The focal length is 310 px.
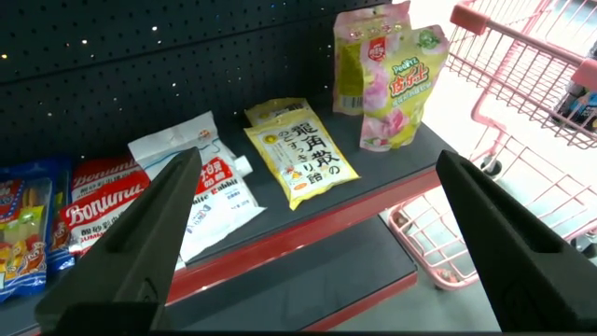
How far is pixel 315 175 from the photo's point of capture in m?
0.506

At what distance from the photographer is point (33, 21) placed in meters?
0.405

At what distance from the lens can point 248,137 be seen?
58.7cm

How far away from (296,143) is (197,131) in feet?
0.564

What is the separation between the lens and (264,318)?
0.745 meters

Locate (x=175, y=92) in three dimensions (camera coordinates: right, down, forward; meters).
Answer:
(-0.214, -0.149, 0.552)

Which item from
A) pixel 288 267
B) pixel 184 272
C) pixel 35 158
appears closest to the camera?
pixel 184 272

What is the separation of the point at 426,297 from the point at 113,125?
2.924ft

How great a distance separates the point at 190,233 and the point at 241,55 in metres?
0.329

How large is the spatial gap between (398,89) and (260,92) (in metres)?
0.275

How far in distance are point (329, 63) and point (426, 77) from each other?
0.216m

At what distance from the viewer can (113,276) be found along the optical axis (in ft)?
0.233

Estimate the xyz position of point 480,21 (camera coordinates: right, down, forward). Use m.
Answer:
(0.296, -0.244, 0.482)

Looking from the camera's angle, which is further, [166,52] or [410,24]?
[410,24]

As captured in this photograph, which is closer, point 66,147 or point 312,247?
point 66,147

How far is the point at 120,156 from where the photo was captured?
56.6 cm

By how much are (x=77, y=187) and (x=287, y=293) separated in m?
0.519

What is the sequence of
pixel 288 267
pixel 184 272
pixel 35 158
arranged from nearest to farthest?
pixel 184 272
pixel 35 158
pixel 288 267

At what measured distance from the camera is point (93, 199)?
452mm

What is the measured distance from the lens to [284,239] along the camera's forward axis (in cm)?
47.4

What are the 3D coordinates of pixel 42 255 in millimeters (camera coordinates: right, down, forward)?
(-336, 106, 411)

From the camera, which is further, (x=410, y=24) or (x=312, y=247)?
(x=312, y=247)

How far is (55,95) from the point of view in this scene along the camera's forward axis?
472 mm
